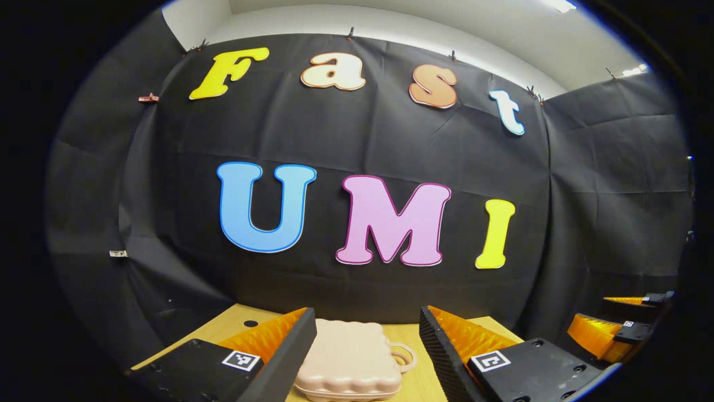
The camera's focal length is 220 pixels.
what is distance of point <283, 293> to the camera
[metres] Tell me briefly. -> From the viewpoint of this photo, point <283, 293> is 0.680m away.
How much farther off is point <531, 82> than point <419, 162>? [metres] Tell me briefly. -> Along the depth axis, point <531, 82> lies beyond point <419, 162> by 0.199m.
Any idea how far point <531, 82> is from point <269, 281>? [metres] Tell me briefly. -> The straight-line distance between point <531, 82> and point <269, 281> is 1.927m.
